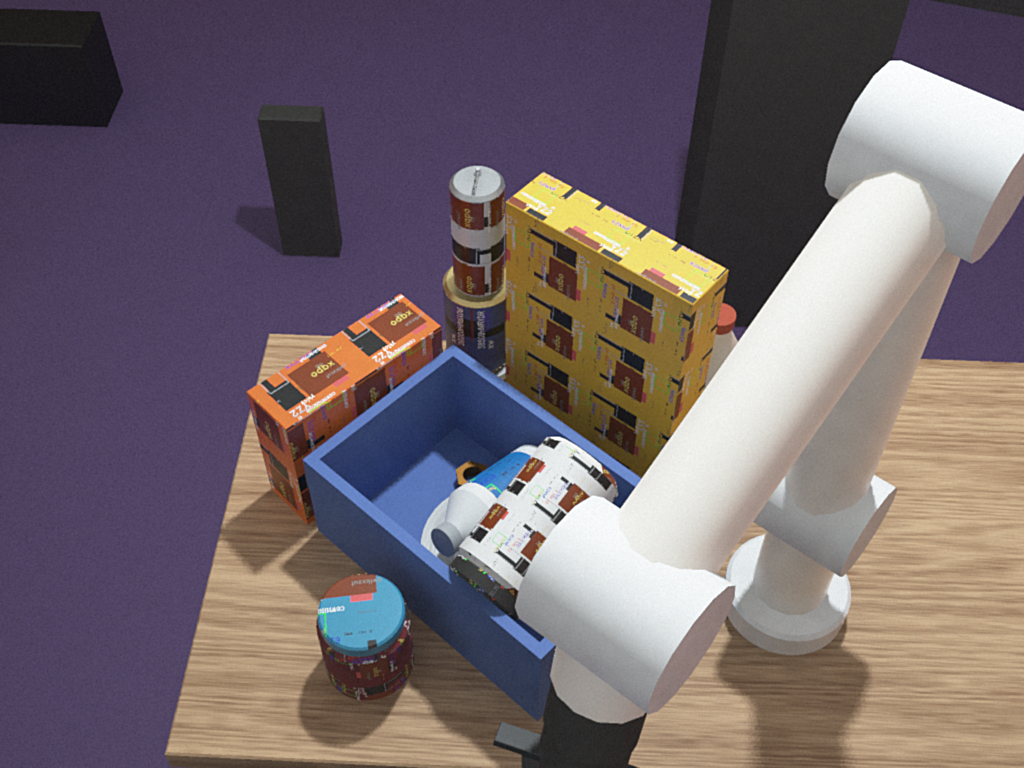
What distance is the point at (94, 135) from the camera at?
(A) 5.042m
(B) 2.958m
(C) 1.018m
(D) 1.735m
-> (B) 2.958m
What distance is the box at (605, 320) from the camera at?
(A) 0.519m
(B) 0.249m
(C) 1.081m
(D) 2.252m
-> (C) 1.081m
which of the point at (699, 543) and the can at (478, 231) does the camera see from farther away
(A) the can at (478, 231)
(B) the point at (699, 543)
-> (A) the can at (478, 231)
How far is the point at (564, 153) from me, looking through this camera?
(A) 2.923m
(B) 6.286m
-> (A) 2.923m
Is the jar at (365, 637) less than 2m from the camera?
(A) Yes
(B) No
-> (A) Yes
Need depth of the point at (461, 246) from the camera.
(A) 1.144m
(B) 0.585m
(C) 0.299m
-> (A) 1.144m
